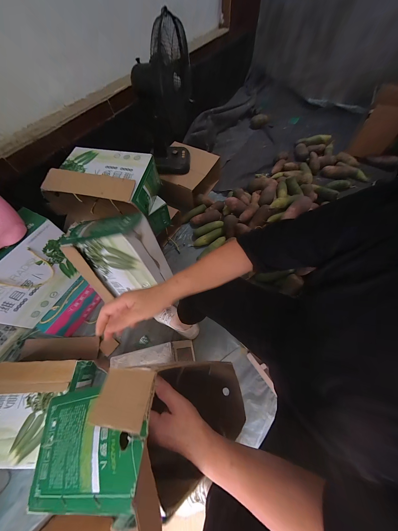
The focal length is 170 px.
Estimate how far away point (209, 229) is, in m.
0.986
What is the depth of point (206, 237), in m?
0.949
